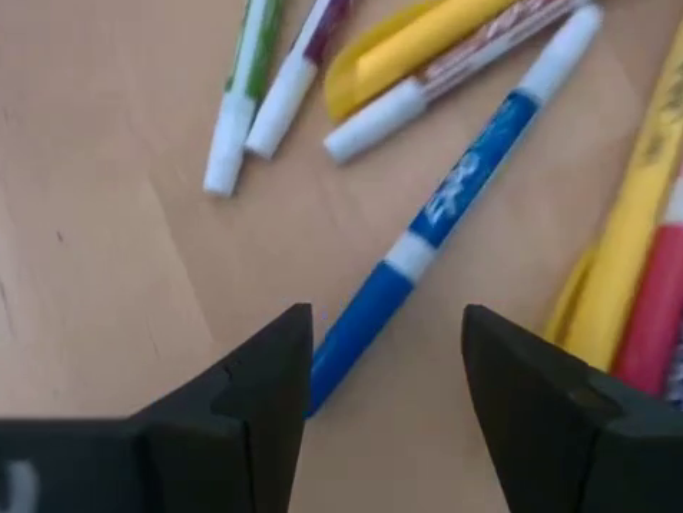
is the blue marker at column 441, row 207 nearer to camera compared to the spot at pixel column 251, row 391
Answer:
No.
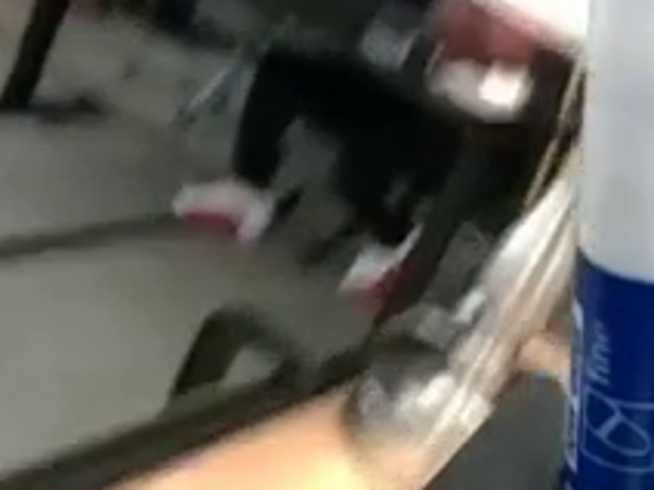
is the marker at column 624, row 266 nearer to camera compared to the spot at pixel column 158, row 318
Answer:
Yes.
